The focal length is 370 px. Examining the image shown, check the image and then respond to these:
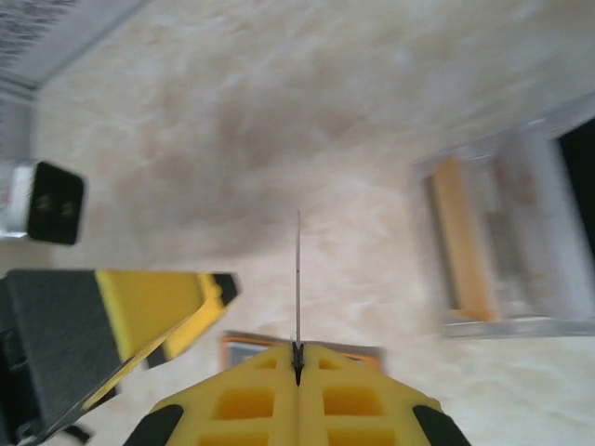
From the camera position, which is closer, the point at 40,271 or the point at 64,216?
the point at 40,271

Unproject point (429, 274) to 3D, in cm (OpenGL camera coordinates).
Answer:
(9.0, -3.2, -24.9)

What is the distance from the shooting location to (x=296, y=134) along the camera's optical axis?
1.062 ft

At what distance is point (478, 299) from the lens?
0.184 metres

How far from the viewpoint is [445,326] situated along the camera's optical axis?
0.240 m

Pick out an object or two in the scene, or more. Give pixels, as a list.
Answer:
- thin card (297, 279)

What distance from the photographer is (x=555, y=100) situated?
0.710ft

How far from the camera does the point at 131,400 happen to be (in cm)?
42.6

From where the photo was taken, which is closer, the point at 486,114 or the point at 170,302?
the point at 170,302

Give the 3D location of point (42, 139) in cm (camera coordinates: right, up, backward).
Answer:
(-45.1, 15.4, -63.9)

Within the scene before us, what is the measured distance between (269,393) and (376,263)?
0.695 feet

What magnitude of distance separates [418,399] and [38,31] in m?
0.747

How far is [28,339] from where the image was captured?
0.418 feet

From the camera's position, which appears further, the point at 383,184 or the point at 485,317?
the point at 383,184

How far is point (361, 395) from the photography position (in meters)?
0.070

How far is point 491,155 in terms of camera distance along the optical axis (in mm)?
234

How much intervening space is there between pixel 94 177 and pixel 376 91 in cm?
42.7

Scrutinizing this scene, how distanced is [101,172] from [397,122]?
1.388ft
